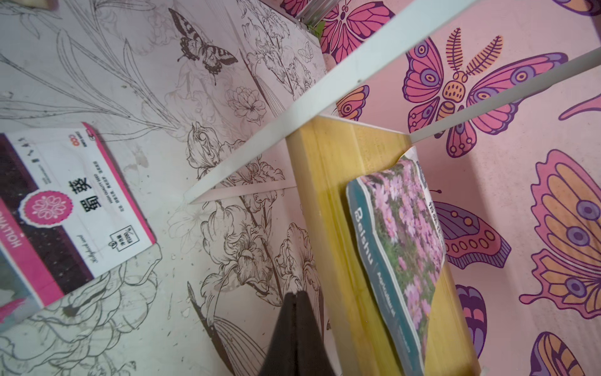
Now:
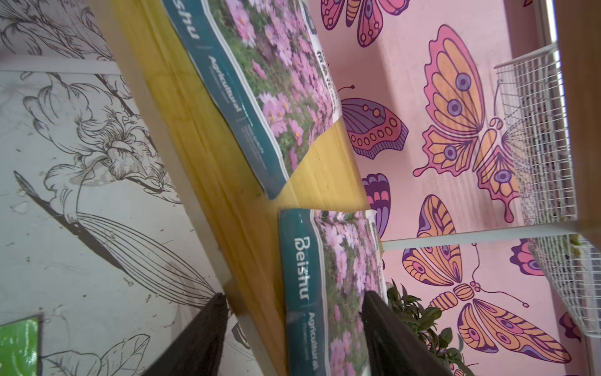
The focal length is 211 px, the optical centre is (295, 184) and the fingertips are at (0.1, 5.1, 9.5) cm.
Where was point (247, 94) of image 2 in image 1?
[398, 295]
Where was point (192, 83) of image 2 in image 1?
[364, 295]
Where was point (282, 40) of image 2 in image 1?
[408, 213]
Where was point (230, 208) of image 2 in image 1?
out of view
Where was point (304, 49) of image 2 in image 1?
[420, 209]
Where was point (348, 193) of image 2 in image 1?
[459, 349]
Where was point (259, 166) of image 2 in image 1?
[407, 367]
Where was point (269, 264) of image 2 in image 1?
out of view
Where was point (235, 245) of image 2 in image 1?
out of view
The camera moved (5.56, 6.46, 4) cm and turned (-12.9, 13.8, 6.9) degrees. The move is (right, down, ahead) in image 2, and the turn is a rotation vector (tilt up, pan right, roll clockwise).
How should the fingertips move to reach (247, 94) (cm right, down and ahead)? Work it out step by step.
In image 1: (398, 295)
Lens distortion: small, but non-square pixels can throw off triangulation
Depth by eye ≈ 10.1 cm
Right of the camera ≈ -2.3 cm
Down from the camera ≈ -4.0 cm
From the fingertips = (right, down, depth) − fingertips = (-2.3, -4.0, 10.1) − (0.1, 5.1, 9.5) = (-2.4, -9.1, 0.6) cm
Between the fingers? no
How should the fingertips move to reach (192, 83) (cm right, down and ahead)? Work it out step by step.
In image 1: (364, 295)
Lens distortion: small, but non-square pixels can throw off triangulation
Depth by eye ≈ 8.4 cm
Right of the camera ≈ -4.1 cm
Down from the camera ≈ -3.7 cm
From the fingertips = (right, down, depth) − fingertips = (-4.1, -3.7, 8.4) − (0.1, 5.1, 9.5) = (-4.2, -8.8, -1.1) cm
Between the fingers? no
